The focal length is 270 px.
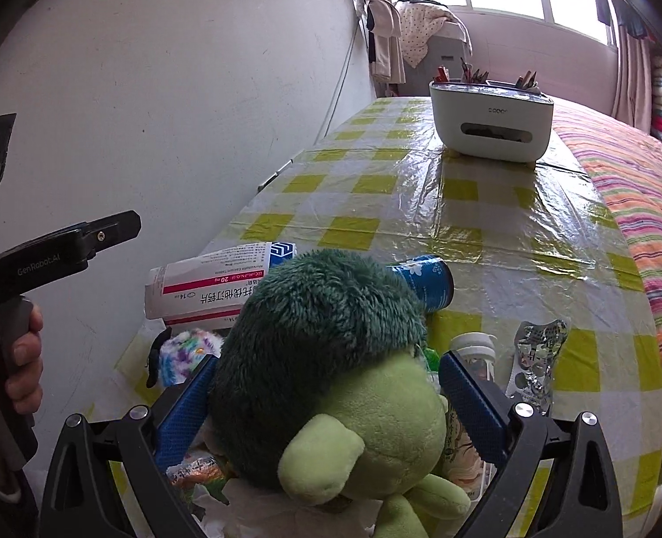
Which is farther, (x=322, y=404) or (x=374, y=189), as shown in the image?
(x=374, y=189)

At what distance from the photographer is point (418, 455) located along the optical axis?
0.07 m

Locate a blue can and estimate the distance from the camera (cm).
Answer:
[428, 283], 17.5 cm

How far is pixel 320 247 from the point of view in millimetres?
289

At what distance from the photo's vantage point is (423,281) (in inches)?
6.88

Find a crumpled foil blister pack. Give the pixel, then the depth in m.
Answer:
[535, 362], 0.142 m

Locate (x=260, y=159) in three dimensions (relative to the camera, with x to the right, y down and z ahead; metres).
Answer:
(-0.195, -0.307, 0.696)

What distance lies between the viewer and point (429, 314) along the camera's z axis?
7.92 inches

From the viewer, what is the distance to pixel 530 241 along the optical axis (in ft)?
0.75

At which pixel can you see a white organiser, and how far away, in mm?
(492, 121), 296 mm

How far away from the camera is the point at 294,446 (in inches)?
2.32

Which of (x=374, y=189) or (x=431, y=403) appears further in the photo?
(x=374, y=189)

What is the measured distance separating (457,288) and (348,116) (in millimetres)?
1142

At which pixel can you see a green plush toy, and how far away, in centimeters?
(331,367), 7.5 centimeters

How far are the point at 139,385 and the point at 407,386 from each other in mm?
268

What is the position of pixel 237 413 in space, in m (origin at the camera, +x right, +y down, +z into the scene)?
(-0.033, 0.050, 0.081)

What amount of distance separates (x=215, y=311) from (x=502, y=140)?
429 mm

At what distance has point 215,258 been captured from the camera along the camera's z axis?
0.756ft

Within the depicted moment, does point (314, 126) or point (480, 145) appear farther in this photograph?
point (314, 126)

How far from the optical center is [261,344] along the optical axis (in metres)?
0.08

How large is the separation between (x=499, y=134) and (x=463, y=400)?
0.39 metres
